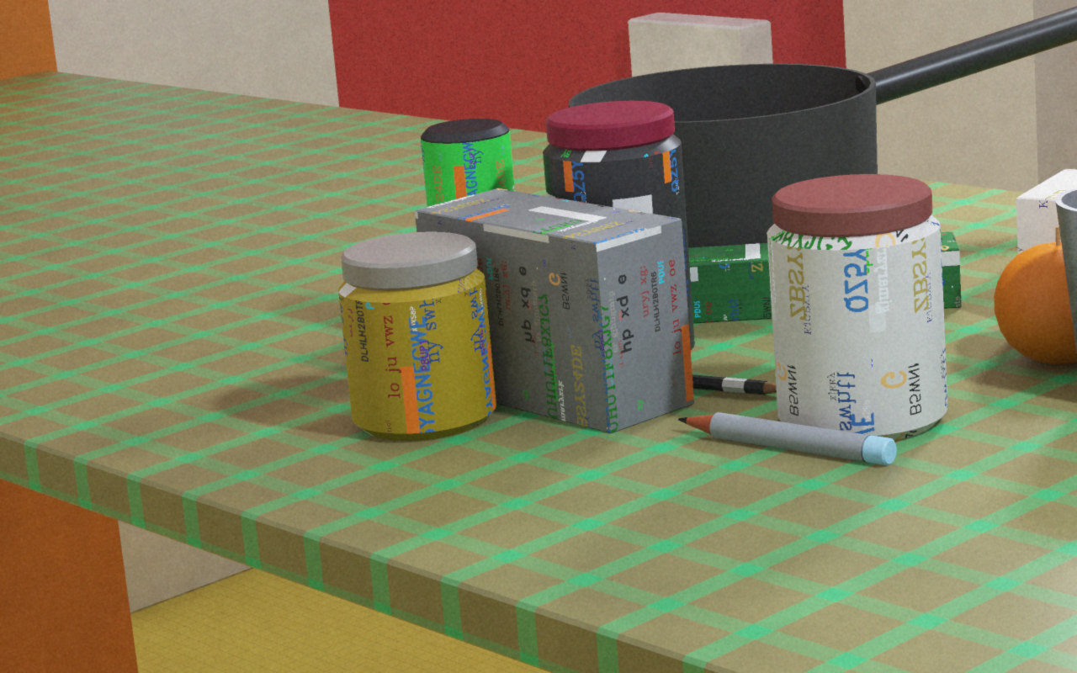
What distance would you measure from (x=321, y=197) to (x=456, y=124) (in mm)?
492

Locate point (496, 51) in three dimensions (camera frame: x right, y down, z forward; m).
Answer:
(-0.076, -0.507, 4.482)

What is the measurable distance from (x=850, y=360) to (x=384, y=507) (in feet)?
0.805

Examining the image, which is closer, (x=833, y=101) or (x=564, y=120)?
(x=564, y=120)

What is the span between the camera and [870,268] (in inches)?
49.44

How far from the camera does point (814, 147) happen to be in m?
1.565

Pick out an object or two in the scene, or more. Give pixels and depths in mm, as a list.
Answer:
- box (579, 305): 1331 mm
- marker (796, 437): 1276 mm

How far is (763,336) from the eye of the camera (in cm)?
149.5

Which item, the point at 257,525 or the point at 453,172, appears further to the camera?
the point at 453,172

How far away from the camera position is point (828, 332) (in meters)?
1.269

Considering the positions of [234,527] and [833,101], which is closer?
[234,527]

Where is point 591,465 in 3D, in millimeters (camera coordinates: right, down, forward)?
(27, 66, 1289)

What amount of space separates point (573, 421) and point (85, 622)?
163.2 cm

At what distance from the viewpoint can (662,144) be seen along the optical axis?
1.417 m

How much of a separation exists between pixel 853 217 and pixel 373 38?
3.332 m

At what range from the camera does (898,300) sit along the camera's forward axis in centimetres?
126.3

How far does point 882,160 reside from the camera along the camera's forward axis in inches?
152.90

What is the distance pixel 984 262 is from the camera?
161.7 centimetres
